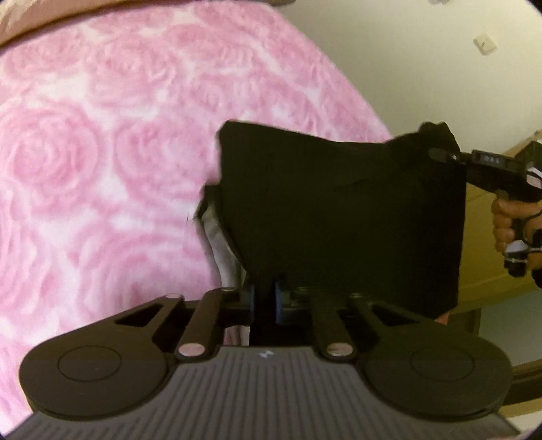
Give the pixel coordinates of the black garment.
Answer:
[342,217]

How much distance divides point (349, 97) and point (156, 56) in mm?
348

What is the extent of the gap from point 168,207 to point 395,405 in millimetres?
194

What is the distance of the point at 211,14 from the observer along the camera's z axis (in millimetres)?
323

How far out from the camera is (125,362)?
52mm

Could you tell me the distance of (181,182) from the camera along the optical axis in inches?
8.07

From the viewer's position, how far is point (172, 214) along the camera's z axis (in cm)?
19.2

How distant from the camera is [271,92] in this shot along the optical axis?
1.014ft

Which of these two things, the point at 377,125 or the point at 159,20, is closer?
the point at 159,20

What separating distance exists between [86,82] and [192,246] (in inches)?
8.18

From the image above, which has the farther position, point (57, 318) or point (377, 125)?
point (377, 125)

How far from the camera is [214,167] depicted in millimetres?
227

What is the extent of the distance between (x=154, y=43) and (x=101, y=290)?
0.970ft

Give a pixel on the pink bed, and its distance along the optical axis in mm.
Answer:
(101, 162), 173 mm

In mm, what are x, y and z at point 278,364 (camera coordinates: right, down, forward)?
(3, 34, 57)

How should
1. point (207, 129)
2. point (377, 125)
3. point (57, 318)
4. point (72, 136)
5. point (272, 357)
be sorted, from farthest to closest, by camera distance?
point (377, 125) > point (207, 129) > point (72, 136) > point (57, 318) > point (272, 357)

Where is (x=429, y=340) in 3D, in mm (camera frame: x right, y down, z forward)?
(48, 34, 59)

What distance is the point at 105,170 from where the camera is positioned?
173 mm

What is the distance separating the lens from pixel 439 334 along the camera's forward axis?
60 mm
